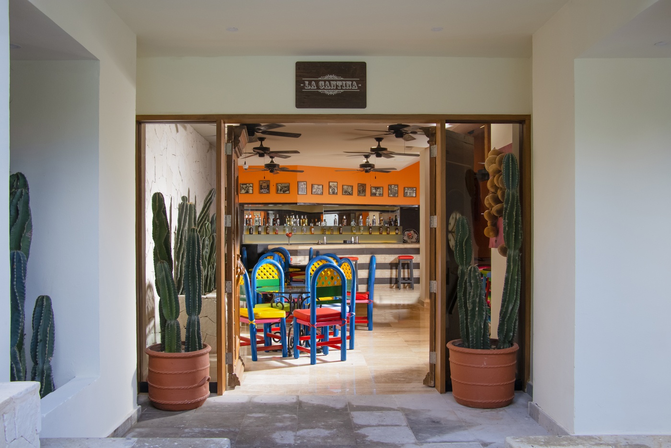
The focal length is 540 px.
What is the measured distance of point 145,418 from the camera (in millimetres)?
3629

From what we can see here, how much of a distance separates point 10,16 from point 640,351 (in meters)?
3.62

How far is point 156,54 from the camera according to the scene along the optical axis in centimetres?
404

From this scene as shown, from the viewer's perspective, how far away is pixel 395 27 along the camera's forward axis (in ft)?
11.6

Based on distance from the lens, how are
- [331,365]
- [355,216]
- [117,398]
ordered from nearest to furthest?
[117,398] → [331,365] → [355,216]

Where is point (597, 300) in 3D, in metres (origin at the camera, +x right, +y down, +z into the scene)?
(1.48, 0.43, 3.05)

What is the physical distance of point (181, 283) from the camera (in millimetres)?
4762

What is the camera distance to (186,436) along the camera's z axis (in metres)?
3.28

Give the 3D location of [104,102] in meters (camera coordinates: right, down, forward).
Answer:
(-1.34, -0.70, 3.12)

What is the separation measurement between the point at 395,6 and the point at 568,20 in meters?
1.02

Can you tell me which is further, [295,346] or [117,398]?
[295,346]

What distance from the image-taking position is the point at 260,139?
313 inches

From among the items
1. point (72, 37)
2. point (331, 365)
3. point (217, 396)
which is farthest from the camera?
point (331, 365)

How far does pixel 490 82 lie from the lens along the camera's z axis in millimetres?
4168

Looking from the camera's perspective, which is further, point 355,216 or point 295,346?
point 355,216

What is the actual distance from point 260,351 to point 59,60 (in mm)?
3689

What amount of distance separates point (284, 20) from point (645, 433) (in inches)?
127

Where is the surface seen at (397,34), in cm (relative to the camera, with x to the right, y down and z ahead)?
(42, -128, 366)

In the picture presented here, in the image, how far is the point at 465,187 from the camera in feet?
15.2

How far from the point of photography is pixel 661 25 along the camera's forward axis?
263cm

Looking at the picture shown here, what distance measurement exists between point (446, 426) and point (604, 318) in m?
1.18

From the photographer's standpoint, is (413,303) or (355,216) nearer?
(413,303)

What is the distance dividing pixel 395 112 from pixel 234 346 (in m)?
2.24
